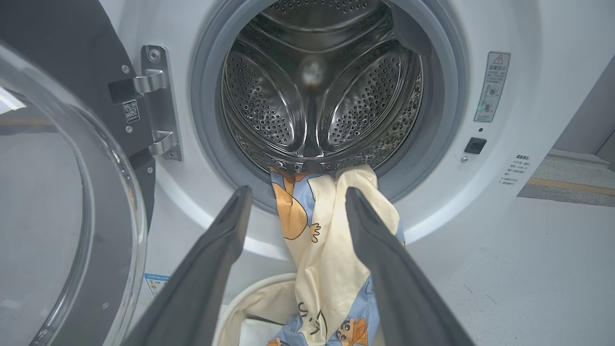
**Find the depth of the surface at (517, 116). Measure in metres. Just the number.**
0.280

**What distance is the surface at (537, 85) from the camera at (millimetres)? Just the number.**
253

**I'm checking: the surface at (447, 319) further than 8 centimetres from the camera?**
no

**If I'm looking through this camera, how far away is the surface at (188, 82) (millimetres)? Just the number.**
268

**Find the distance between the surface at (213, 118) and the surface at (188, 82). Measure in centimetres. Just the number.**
4.9

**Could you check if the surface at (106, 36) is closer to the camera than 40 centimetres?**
yes

